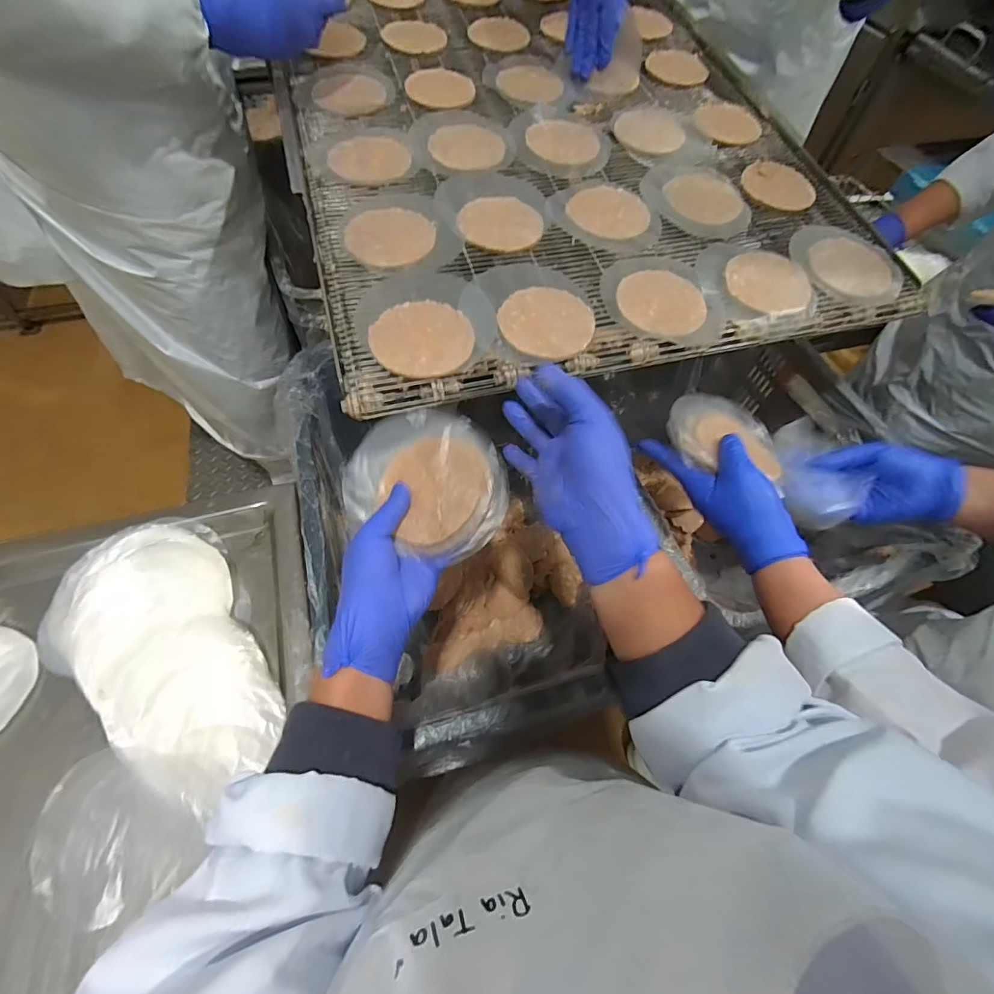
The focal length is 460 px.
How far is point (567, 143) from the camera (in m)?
0.553
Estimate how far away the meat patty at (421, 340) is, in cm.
40.6
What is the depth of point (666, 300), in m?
0.443
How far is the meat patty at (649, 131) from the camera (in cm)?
58.3
